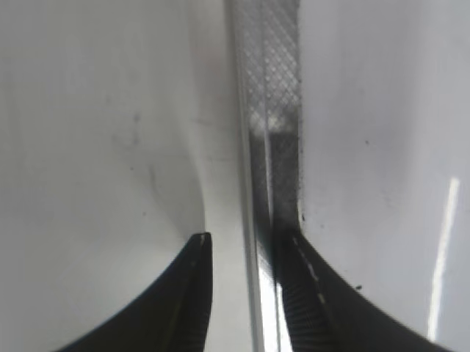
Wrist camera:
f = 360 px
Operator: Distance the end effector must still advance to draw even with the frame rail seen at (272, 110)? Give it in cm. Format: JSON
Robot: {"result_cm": 1.2}
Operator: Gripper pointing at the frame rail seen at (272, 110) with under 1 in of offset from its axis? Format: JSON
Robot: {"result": false}
